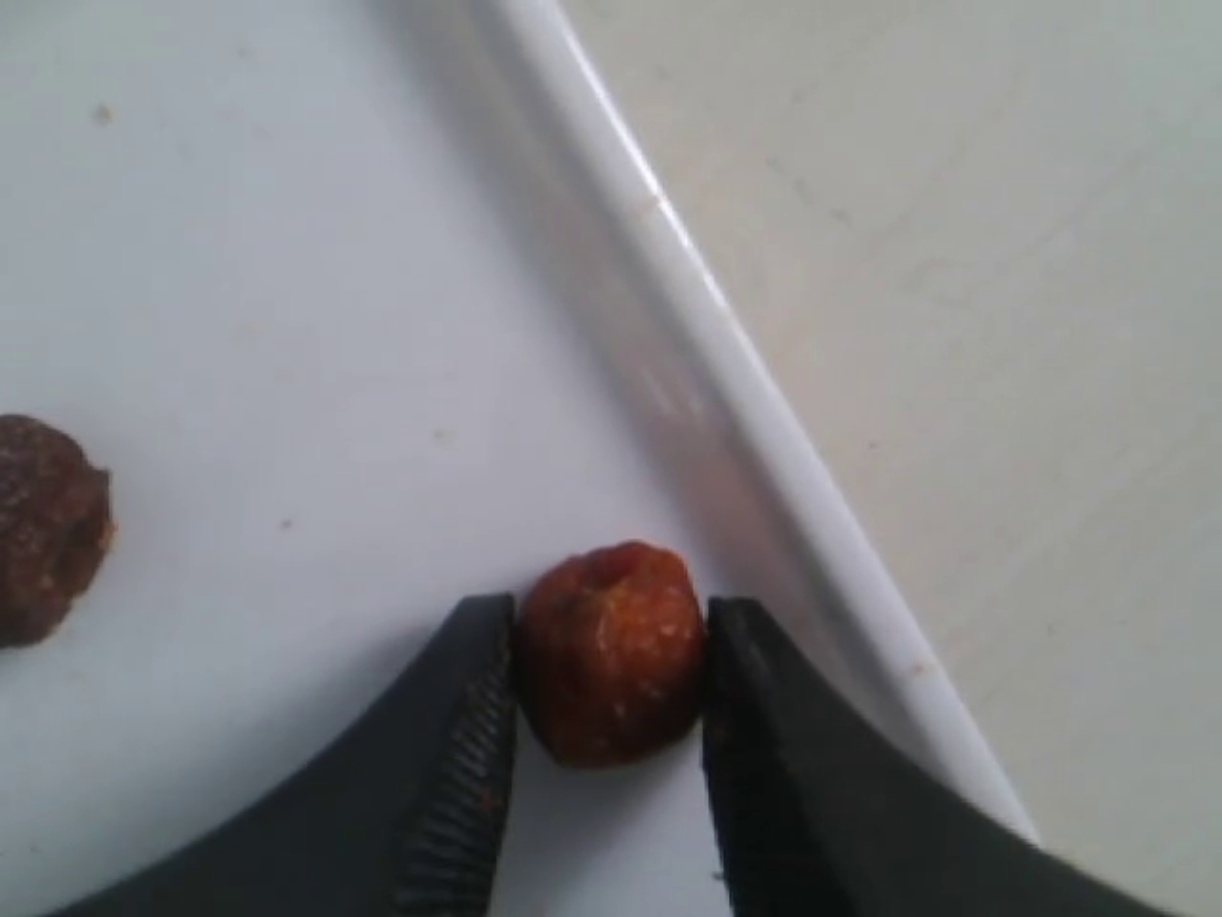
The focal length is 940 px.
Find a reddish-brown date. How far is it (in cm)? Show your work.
Location: (613, 661)
Endpoints: (587, 552), (635, 761)
Apparent span = √((635 − 587)² + (761 − 552)²) = 214 px
Physical span ≈ 2.5 cm
Distance from the camera = focal length × physical span ÷ apparent span = 940 × 2.5 ÷ 214 = 11.0 cm
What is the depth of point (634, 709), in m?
0.103
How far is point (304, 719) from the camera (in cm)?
12.5
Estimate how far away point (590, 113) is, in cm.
11.7
